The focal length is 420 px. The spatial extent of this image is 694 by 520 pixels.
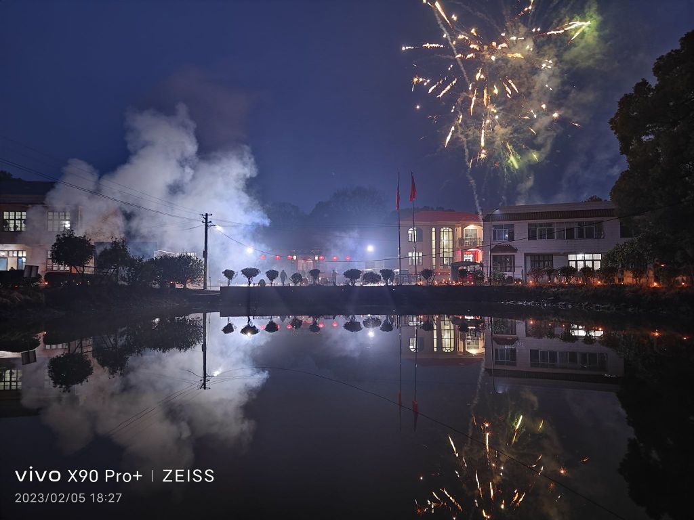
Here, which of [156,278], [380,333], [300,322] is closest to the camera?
[380,333]

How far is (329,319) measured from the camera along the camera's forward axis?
66.1 ft

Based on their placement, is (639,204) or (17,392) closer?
(17,392)

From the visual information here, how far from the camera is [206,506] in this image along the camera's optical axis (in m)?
3.49

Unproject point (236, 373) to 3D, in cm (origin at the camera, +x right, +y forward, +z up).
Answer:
(-221, 840, -226)

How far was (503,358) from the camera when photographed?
9820 millimetres

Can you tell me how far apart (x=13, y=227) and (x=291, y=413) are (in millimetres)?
37367

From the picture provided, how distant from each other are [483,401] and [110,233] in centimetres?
3635

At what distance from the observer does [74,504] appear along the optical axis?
361cm

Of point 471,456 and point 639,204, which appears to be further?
point 639,204

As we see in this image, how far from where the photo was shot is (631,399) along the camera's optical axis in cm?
632

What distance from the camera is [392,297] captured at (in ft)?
105

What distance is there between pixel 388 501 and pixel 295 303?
27806mm

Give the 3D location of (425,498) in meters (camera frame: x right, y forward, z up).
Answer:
(0.66, 3.53, -2.00)

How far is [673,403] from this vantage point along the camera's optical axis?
5.93 meters

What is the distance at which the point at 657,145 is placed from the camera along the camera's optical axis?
20219 millimetres

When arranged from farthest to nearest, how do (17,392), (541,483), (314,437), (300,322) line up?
(300,322), (17,392), (314,437), (541,483)

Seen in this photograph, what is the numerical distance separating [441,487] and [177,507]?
225 centimetres

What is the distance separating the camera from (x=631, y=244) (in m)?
25.9

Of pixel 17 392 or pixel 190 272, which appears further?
pixel 190 272

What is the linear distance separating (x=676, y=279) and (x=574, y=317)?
848cm

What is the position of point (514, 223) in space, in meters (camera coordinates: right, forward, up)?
(16.30, 41.06, 3.60)

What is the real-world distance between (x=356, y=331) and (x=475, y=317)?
7.85m
